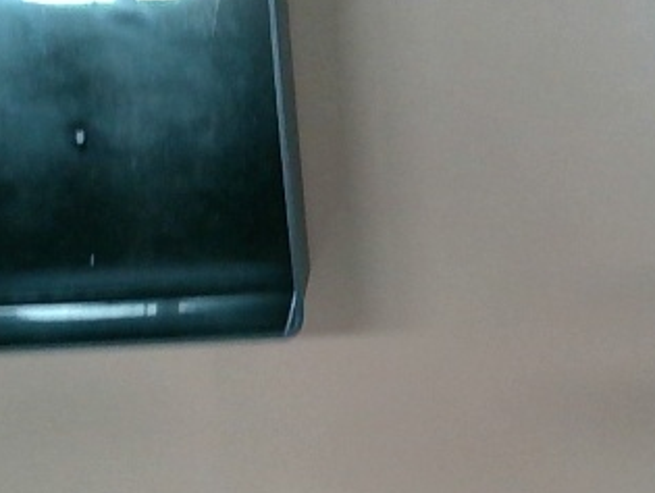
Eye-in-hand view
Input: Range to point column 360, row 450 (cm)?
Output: 60.5
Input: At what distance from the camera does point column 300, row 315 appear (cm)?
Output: 51.3
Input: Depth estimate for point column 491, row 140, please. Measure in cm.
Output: 55.1
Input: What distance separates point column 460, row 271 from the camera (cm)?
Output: 57.1
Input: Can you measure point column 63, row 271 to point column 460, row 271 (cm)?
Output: 28.5
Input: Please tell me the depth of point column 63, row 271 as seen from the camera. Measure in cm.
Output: 60.4
